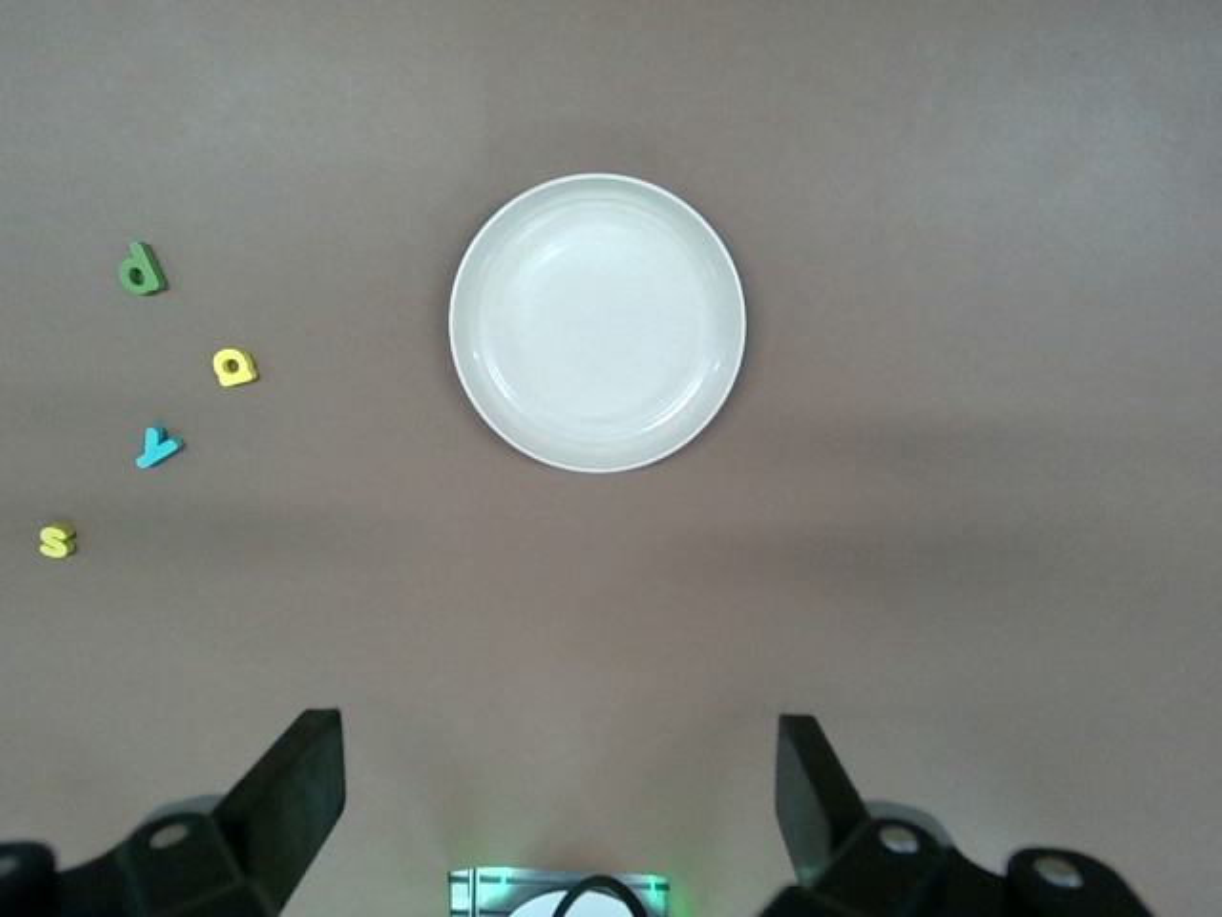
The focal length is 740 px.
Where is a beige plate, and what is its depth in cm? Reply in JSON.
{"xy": [598, 321], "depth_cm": 51.4}
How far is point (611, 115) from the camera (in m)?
0.48
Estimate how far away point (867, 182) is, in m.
0.49
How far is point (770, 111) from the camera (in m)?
0.48
